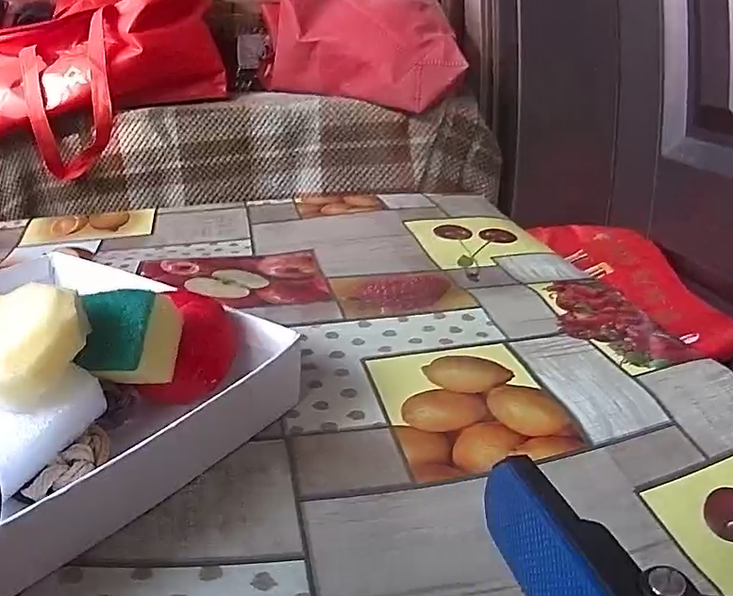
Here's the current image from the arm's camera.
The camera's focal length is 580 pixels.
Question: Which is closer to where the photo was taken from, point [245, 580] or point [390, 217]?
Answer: point [245, 580]

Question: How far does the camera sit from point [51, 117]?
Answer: 67.0cm

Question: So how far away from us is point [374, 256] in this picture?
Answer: 53.2cm

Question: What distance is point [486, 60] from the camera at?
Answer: 83.0cm

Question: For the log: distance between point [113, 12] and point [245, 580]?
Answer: 73.1cm

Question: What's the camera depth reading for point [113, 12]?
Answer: 65.9cm

